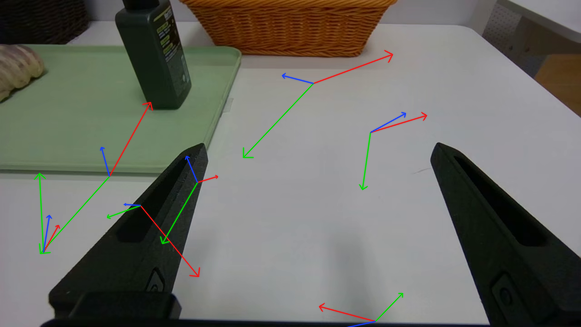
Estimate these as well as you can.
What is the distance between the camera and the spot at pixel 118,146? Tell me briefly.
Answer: Roughly 290 millimeters.
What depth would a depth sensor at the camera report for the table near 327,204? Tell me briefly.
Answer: It's roughly 240 millimeters from the lens.
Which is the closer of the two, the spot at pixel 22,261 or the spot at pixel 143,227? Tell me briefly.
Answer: The spot at pixel 143,227 is nearer.
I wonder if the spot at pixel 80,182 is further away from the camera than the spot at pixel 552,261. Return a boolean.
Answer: true
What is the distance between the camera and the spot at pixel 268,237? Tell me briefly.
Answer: Around 216 millimeters.
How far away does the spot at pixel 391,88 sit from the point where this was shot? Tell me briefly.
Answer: About 380 millimeters.
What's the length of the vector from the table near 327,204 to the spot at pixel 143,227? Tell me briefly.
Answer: Straight line: 176 millimeters.
